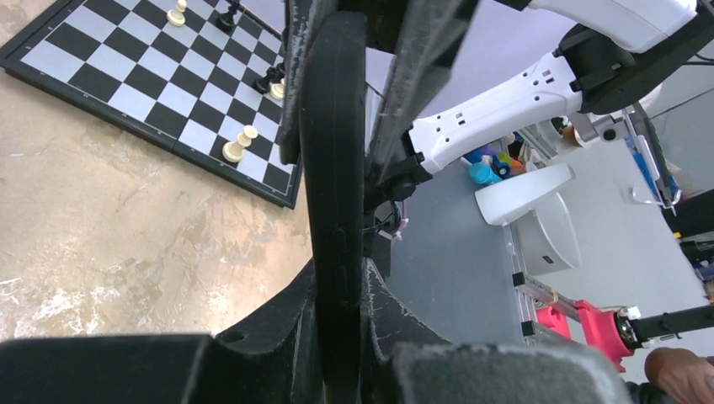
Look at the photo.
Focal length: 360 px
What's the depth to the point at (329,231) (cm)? 8.2 centimeters.
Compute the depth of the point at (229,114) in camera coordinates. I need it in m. 0.465 meters.
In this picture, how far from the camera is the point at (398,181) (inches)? 19.2 inches.
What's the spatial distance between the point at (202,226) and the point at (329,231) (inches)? 14.2 inches.
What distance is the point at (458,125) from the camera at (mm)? 446 millimeters.
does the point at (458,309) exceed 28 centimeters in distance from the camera Yep.
